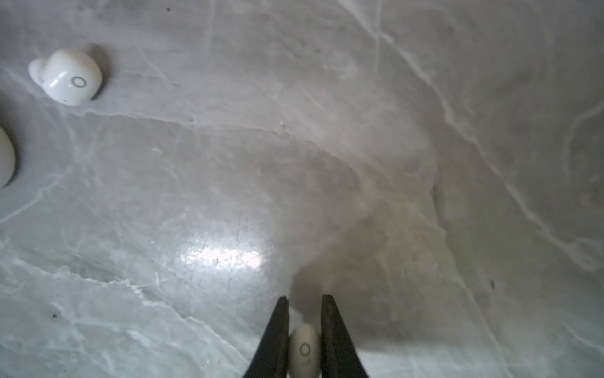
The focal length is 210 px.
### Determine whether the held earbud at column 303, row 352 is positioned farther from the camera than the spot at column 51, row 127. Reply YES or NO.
NO

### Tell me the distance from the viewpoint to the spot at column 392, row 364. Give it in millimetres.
about 103 mm

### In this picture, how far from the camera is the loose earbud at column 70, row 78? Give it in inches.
about 3.3 in

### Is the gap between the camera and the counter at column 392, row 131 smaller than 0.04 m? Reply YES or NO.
NO

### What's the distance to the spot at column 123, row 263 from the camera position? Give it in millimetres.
about 107 mm

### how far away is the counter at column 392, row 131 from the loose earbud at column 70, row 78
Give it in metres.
about 0.129 m

